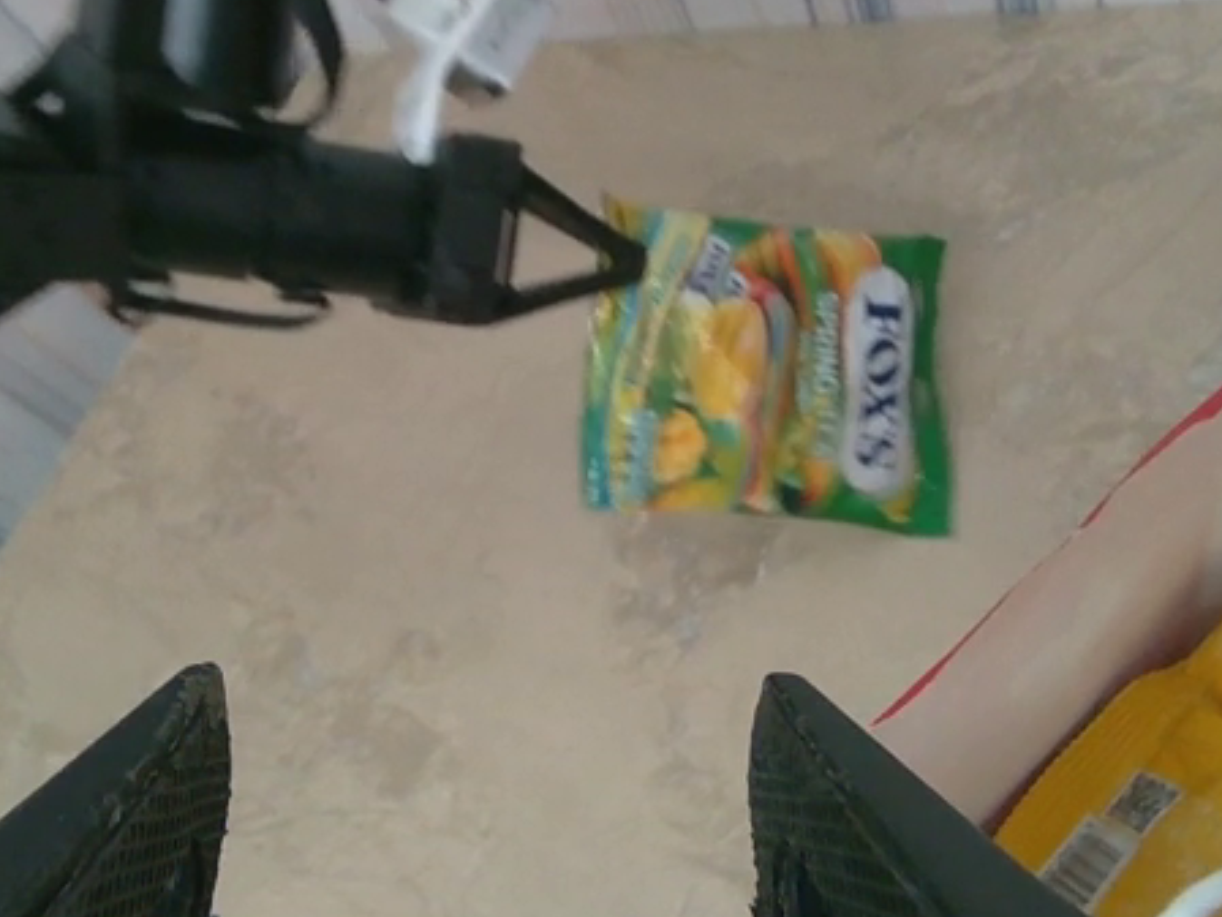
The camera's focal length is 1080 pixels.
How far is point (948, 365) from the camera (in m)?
0.515
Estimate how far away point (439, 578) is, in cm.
59.3
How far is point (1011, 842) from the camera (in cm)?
28.0
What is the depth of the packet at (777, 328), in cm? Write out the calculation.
True size ~ 12.3 cm
Endpoints: (762, 513), (786, 228)
Size in the image = sqrt((786 - 762)**2 + (513 - 228)**2) = 286 px
Depth = focal length * true size / size in the image = 1080 * 12.3 / 286 = 46.4 cm
